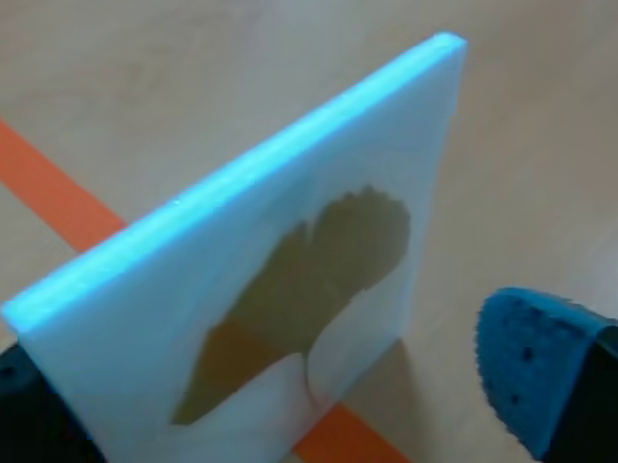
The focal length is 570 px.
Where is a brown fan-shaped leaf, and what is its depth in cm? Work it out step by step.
Pixel: (317, 278)
Edges: (176, 415), (392, 198)
Size in the image = √((392 − 176)² + (415 − 198)²) = 306 px
Actual size ≈ 5.9 cm
Depth = focal length × actual size ÷ size in the image = 570 × 5.9 ÷ 306 = 11.0 cm
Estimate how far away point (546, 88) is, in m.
0.238
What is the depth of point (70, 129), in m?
0.238
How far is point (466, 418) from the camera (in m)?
0.159
